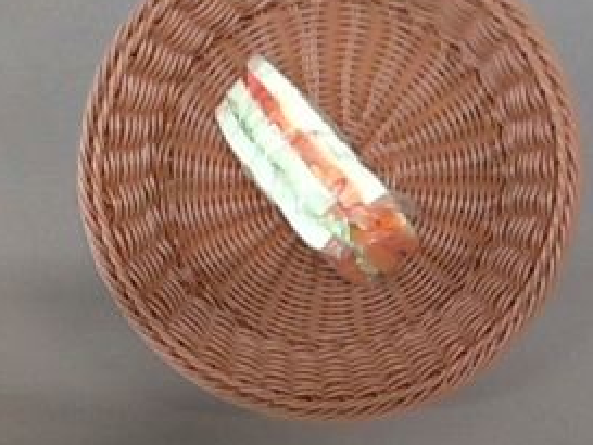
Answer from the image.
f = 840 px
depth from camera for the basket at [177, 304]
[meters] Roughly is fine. Looks like 0.54 meters.
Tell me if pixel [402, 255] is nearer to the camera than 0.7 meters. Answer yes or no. yes
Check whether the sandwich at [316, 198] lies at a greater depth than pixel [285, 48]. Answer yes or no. no
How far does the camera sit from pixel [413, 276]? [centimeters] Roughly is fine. Looks like 55 centimeters.
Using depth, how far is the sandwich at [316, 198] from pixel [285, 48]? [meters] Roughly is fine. 0.14 meters or so.
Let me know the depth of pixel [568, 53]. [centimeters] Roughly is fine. Close to 54 centimeters.
